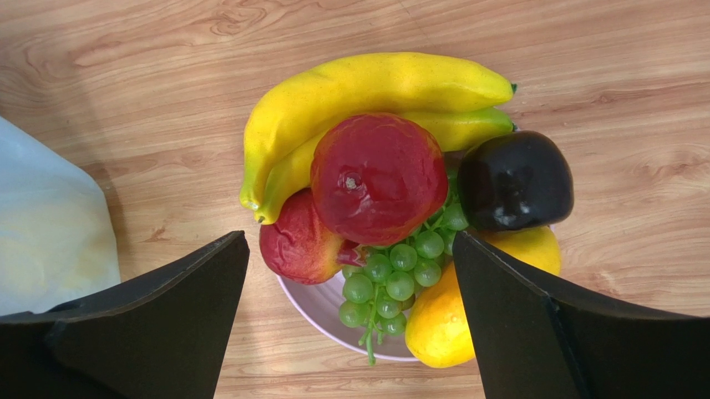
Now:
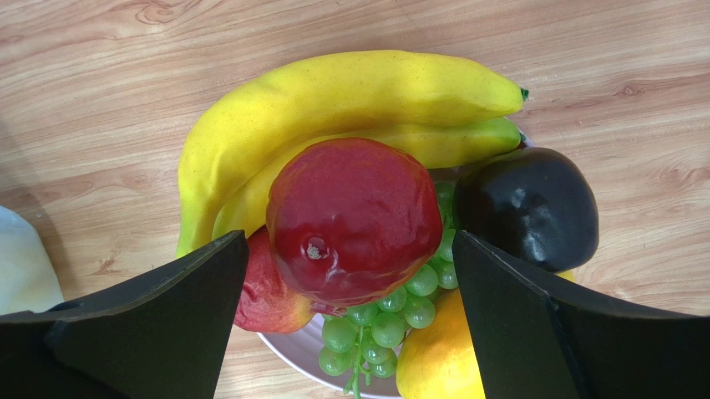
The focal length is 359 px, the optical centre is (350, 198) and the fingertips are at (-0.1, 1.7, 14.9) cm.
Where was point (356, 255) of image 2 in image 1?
[382, 188]
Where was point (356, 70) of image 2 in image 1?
[385, 64]
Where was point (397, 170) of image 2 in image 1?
[415, 131]
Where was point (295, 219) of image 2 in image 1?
[336, 163]
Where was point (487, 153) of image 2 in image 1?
[486, 138]
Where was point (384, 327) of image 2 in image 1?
[397, 281]
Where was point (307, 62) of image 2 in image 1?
[348, 58]
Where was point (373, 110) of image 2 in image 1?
[397, 95]
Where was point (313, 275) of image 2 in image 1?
[347, 205]
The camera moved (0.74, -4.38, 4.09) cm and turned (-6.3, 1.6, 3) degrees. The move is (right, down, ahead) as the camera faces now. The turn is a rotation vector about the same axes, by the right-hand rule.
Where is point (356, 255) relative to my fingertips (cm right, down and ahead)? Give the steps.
Same point in image 1: (382, 188)
Lens distortion: small
Without the rotation = (382, 188) rotated by (6.3, -1.6, -3) degrees = (371, 147)
Parallax in y = 147 - 255 = -108 px
Pixels from centre = 147 - 198 = -51 px
Depth = (focal length × move down - pixels from centre × move ahead) / parallax = (359 × (-4.38) - (-51) × 4.09) / (-108) = (-1572.42 - (-208.59)) / (-108) = -1363.83 / (-108) = 12.6 cm
Right of the camera = (x - centre x) × depth / focal length = (356 - 350) × 12.6 / 359 = 0.2 cm
Down from the camera = (y - centre y) × depth / focal length = (255 - 198) × 12.6 / 359 = 2.0 cm
Offset = (right, down, depth) - fingertips = (0.2, 2.0, 12.6) - (-0.1, 1.7, 14.9) = (0.3, 0.3, -2.3) cm
Would the fingertips close on that exact spot? maybe
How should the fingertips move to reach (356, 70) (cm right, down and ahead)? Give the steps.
Same point in image 1: (385, 64)
Lens distortion: small
Without the rotation = (385, 64) rotated by (6.3, -1.6, -3) degrees = (368, 16)
Parallax in y = 16 - 70 = -54 px
Pixels from centre = 16 - 198 = -182 px
Depth = (focal length × move down - pixels from centre × move ahead) / parallax = (359 × (-4.38) - (-182) × 4.09) / (-54) = (-1572.42 - (-744.38)) / (-54) = -828.04 / (-54) = 15.3 cm
Right of the camera = (x - centre x) × depth / focal length = (356 - 350) × 15.3 / 359 = 0.3 cm
Down from the camera = (y - centre y) × depth / focal length = (70 - 198) × 15.3 / 359 = -5.5 cm
Offset = (right, down, depth) - fingertips = (0.3, -5.5, 15.3) - (-0.1, 1.7, 14.9) = (0.4, -7.2, 0.4) cm
Would the fingertips close on that exact spot? no
